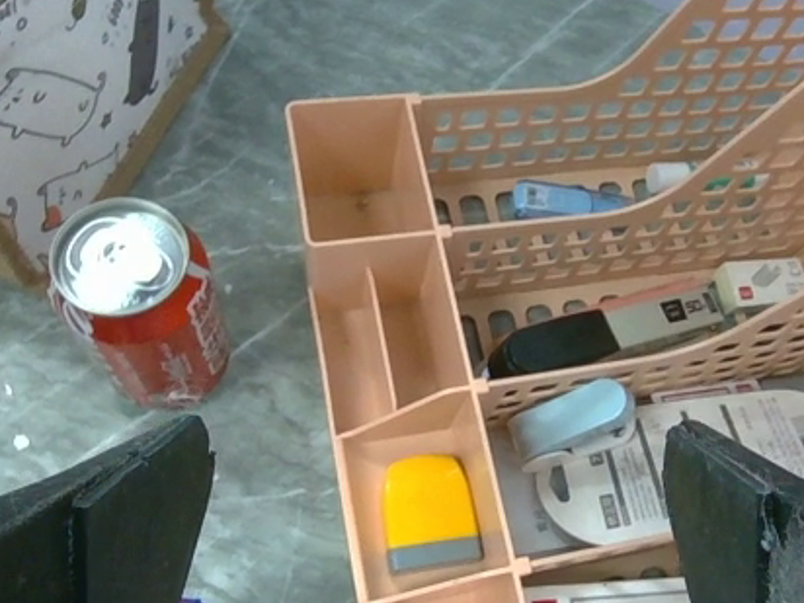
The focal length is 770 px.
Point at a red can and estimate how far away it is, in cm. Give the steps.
Pixel: (131, 276)
Edges: (92, 345), (206, 250)
Size in the image = √((206 − 92)² + (345 − 250)²) = 148 px
Physical size ≈ 6.0 cm
Depth = focal length × physical size ÷ size in the image = 770 × 6.0 ÷ 148 = 31.2 cm
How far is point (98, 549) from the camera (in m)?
0.099
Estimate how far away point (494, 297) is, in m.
0.456
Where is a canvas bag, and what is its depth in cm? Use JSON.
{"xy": [28, 112], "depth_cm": 34.6}
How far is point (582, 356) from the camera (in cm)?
39.2
